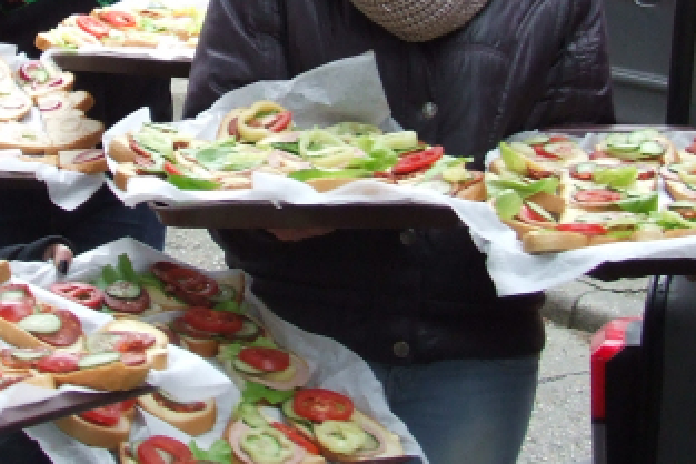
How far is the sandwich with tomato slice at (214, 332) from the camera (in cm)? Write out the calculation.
Edge pixels: (168, 323), (256, 339)
True size ≈ 14.3 cm
Apparent size = √((256 − 168)² + (339 − 323)²) = 89 px
Focal length ≈ 1730 px
Distance from the camera = focal length × true size ÷ apparent size = 1730 × 14.3 ÷ 89 = 278.0 cm
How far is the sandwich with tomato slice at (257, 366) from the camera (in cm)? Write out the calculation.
Edge pixels: (219, 349), (308, 377)
True size ≈ 14.4 cm
Apparent size = √((308 − 219)² + (377 − 349)²) = 93 px
Distance from the camera = focal length × true size ÷ apparent size = 1730 × 14.4 ÷ 93 = 267.9 cm
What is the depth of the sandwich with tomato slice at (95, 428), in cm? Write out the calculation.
Edge pixels: (56, 426), (134, 404)
True size ≈ 11.3 cm
Apparent size = √((134 − 56)² + (426 − 404)²) = 81 px
Distance from the camera = focal length × true size ÷ apparent size = 1730 × 11.3 ÷ 81 = 241.3 cm
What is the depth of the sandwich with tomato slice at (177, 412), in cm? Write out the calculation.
Edge pixels: (138, 405), (217, 417)
True size ≈ 11.5 cm
Apparent size = √((217 − 138)² + (417 − 405)²) = 80 px
Distance from the camera = focal length × true size ÷ apparent size = 1730 × 11.5 ÷ 80 = 248.7 cm
